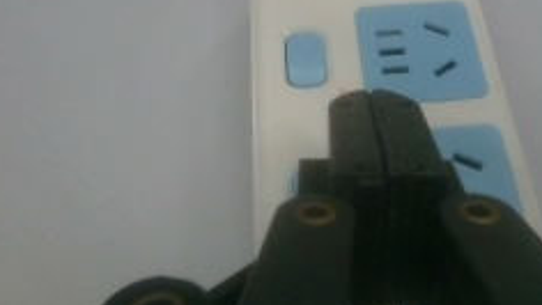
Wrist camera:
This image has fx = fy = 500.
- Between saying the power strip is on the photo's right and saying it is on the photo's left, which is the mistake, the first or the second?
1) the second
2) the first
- 1
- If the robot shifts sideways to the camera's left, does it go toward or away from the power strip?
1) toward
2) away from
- 2
